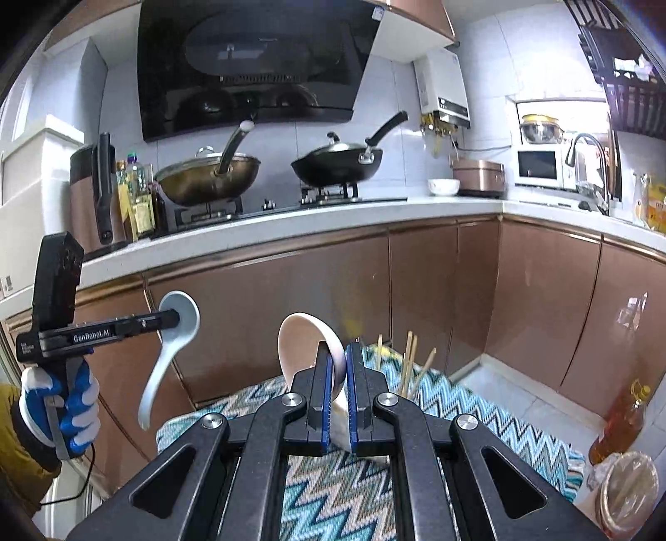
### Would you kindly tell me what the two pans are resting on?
The two pans are resting on the burners of a gas stove.

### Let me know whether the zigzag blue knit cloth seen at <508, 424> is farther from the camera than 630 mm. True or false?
False.

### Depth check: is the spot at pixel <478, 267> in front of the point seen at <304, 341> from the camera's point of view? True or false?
False.

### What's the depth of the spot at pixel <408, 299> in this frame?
About 724 mm.

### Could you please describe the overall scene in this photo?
This is a kitchen with glossy brown cabinets, a pale countertop and pans on a gas stove beneath a dark range hood. In the foreground, a black gripper holds a light-coloured bowl or cup above a surface covered with a zigzag-patterned cloth. On the left, a gloved hand holds another black device, with a pale spoon at its end.

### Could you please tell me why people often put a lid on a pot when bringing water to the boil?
A lid keeps heat and steam in, so the water boils sooner and less energy is used.

